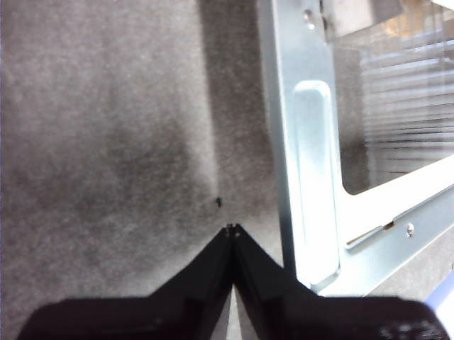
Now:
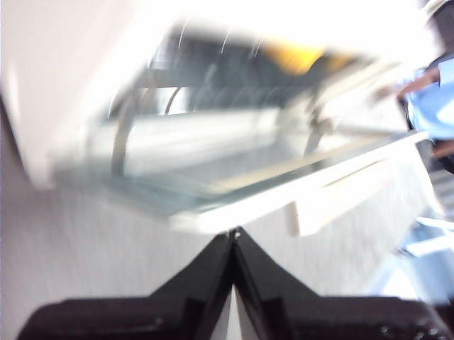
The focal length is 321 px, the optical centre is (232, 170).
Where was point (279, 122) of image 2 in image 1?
out of view
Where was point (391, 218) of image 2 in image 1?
out of view
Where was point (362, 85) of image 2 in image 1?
out of view
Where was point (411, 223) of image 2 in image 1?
out of view
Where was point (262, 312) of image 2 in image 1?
on the gripper
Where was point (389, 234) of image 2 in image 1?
out of view
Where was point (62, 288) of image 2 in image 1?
[185, 103]
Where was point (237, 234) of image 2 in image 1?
on the gripper
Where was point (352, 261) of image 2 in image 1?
out of view
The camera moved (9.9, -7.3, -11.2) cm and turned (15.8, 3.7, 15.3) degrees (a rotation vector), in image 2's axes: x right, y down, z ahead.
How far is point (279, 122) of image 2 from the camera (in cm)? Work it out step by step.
Same point in image 1: out of view, so can't triangulate
Depth by eye ≈ 46.2 cm
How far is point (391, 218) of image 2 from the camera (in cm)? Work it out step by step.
Same point in image 1: out of view, so can't triangulate
Depth by eye ≈ 63.8 cm
